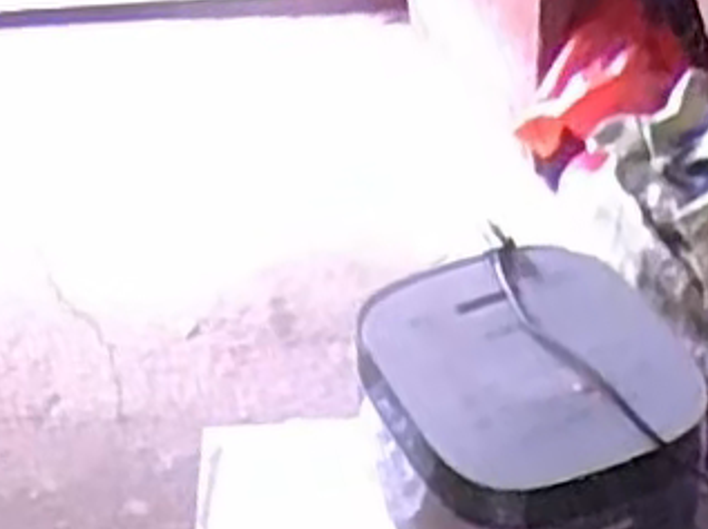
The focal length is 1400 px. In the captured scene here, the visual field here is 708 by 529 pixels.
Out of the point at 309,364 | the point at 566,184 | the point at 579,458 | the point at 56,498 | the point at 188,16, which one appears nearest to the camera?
the point at 579,458

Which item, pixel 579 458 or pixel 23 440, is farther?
pixel 23 440

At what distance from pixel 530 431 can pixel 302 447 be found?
34.8 centimetres

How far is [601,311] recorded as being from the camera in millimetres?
1256

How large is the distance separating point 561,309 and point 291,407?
13.77 inches

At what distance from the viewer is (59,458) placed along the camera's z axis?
4.734 ft

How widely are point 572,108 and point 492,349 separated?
591 millimetres

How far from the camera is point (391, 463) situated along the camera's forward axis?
1313mm

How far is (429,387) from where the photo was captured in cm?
115.7

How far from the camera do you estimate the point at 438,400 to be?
114.4 cm

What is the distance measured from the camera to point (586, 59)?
169.7 cm

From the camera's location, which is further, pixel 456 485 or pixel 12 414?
pixel 12 414

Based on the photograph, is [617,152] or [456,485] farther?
[617,152]

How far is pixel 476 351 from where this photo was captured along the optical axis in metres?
1.189

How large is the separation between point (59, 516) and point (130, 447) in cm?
12.9

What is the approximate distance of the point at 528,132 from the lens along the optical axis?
179.5 centimetres

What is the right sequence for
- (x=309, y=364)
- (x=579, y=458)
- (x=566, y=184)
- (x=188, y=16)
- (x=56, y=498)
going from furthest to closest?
(x=188, y=16)
(x=566, y=184)
(x=309, y=364)
(x=56, y=498)
(x=579, y=458)

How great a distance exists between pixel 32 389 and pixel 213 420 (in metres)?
0.192

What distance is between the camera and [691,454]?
3.682 ft

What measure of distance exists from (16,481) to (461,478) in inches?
19.49

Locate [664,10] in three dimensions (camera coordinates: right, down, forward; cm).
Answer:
(37.1, -30.4, 169.1)

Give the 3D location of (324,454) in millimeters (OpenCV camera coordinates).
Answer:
(-29, 188, 1383)

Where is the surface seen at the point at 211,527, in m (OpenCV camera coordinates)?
(-0.139, 0.256, 1.353)
